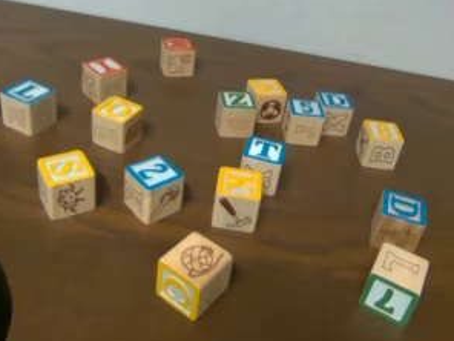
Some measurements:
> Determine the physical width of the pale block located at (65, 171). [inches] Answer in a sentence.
The true width of the pale block located at (65, 171) is 1.4 inches.
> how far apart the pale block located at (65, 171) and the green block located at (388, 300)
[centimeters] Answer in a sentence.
The real-world distance between the pale block located at (65, 171) and the green block located at (388, 300) is approximately 21.5 centimeters.
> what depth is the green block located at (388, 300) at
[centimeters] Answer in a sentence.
In camera coordinates, the green block located at (388, 300) has a depth of 29.3 centimeters.
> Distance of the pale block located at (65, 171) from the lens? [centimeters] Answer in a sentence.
The pale block located at (65, 171) lies at roughly 31.8 centimeters from the camera.
